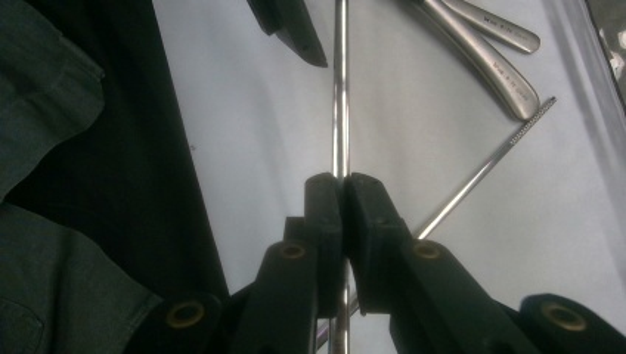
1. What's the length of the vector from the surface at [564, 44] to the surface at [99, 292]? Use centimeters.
Straight line: 33.5 cm.
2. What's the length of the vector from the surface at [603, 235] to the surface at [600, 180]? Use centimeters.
Straight line: 3.2 cm.
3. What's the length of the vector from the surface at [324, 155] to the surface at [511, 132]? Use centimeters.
Straight line: 11.3 cm.
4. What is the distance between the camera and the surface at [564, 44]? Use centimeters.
It's about 19.4 cm away.
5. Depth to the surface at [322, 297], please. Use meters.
It's roughly 0.076 m from the lens.
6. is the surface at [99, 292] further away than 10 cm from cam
yes
